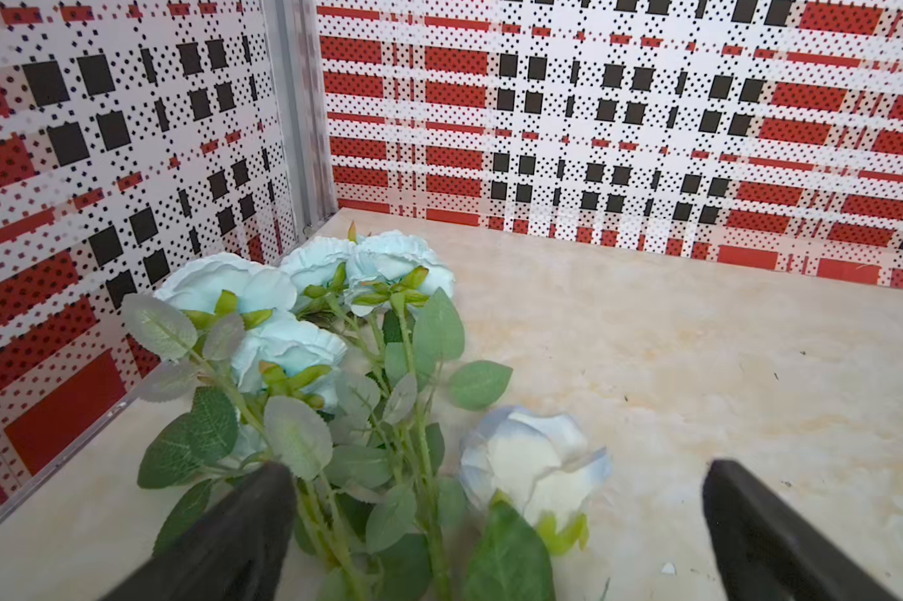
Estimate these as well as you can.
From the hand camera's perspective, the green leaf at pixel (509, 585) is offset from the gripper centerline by 10.5 centimetres down.
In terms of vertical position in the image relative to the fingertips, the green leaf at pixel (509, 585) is further down.
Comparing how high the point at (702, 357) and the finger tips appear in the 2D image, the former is higher.
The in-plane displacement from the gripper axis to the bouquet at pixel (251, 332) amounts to 14.7 centimetres to the left and 7.7 centimetres down.
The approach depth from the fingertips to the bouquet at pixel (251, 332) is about 14.7 centimetres.
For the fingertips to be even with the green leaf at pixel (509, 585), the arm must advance 3.3 centimetres.
